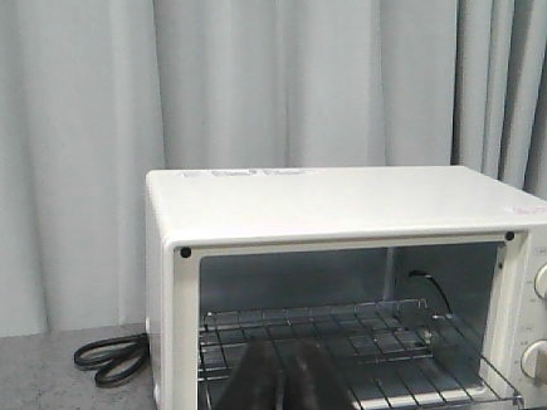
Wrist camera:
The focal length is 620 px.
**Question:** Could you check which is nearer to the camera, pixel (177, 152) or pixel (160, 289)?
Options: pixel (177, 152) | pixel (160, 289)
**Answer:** pixel (160, 289)

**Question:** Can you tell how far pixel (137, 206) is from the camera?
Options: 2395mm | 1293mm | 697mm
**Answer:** 697mm

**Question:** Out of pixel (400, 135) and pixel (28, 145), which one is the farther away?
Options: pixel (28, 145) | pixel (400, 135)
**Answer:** pixel (400, 135)

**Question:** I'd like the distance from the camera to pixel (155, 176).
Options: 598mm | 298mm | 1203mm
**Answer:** 598mm

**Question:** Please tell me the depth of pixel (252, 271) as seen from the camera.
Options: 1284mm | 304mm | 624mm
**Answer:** 624mm

